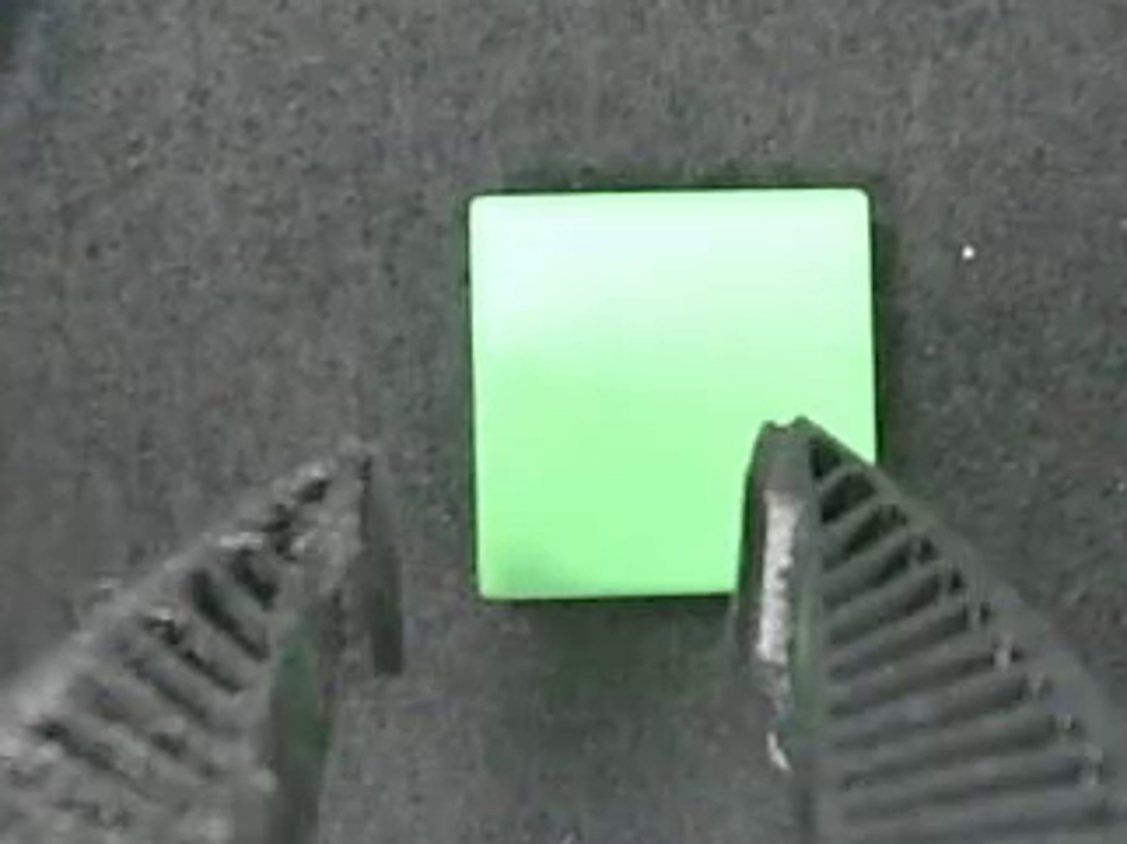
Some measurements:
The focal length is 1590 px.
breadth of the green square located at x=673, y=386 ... 3.6 cm
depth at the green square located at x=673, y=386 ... 14.0 cm
